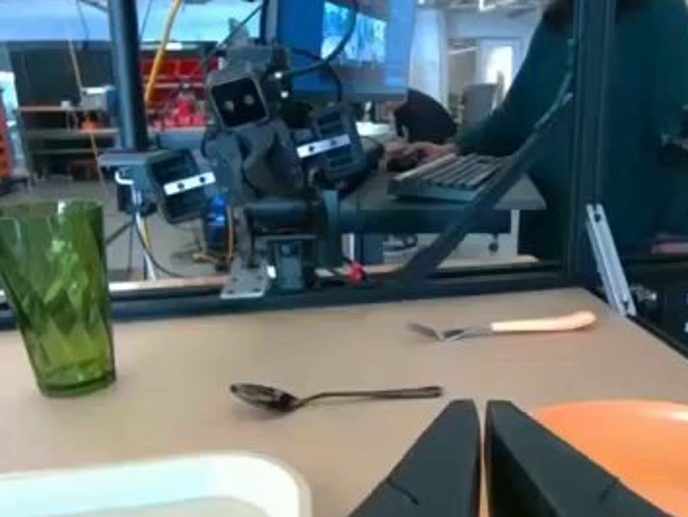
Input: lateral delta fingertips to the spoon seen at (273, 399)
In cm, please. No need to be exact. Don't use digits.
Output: thirteen centimetres to the left
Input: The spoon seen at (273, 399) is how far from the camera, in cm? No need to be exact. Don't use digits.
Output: fifty centimetres
